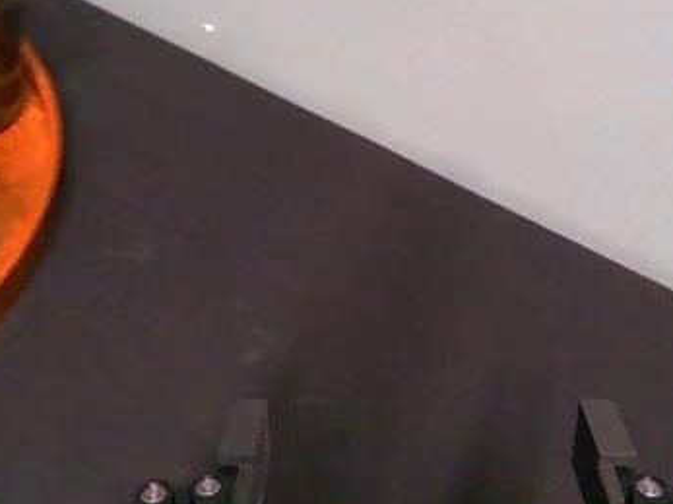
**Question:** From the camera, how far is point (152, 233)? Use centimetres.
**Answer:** I'd estimate 32.3 centimetres.

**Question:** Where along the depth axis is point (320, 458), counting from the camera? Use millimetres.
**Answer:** Close to 269 millimetres.

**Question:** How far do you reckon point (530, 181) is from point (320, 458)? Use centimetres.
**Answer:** 19.0 centimetres or so.

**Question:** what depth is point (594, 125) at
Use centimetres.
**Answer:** 35.3 centimetres.

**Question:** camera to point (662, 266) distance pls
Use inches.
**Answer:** Point (662, 266) sits about 15.0 inches away.

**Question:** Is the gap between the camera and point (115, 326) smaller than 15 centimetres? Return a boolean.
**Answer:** false

